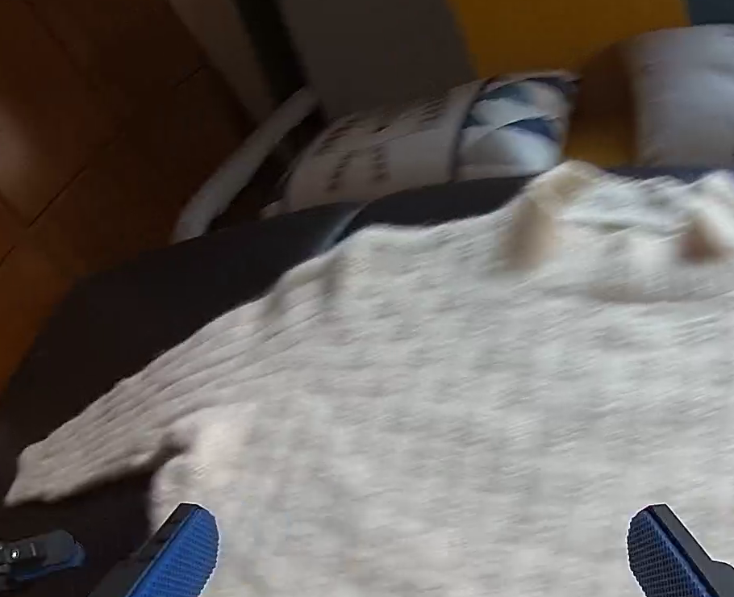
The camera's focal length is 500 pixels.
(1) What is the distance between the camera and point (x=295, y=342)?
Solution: 32.6cm
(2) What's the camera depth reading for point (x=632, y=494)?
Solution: 15.8cm
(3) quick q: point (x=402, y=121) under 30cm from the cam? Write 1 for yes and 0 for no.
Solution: 0
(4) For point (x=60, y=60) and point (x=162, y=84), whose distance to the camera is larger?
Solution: point (x=162, y=84)
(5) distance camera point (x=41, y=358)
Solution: 77.8cm
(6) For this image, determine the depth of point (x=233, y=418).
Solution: 29.7cm
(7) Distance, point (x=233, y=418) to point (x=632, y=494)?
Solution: 23.1cm
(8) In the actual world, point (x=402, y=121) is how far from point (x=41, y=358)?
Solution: 76.3cm
